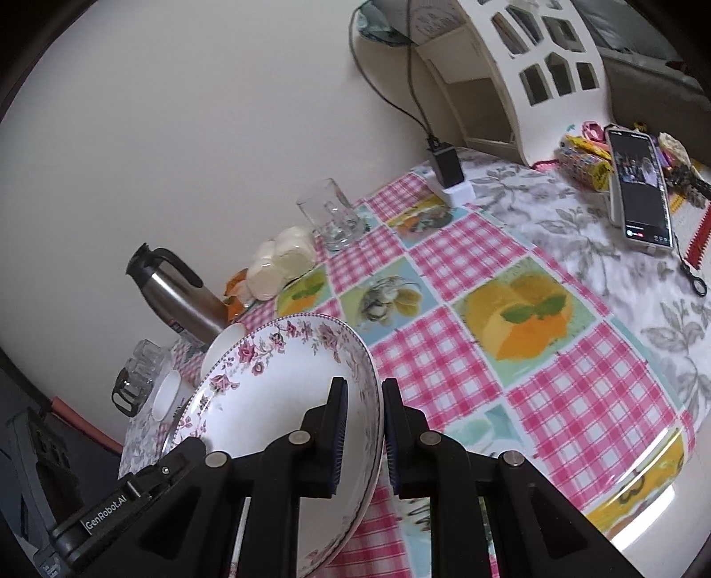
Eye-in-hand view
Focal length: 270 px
The camera is separated from the checked tablecloth at (444, 355) by 25.4cm.
Seen from the camera, of the spot at pixel (581, 366) and the spot at pixel (485, 265) the further one is the spot at pixel (485, 265).
From the viewpoint of this photo, the spot at pixel (278, 387) is 18.2cm away.
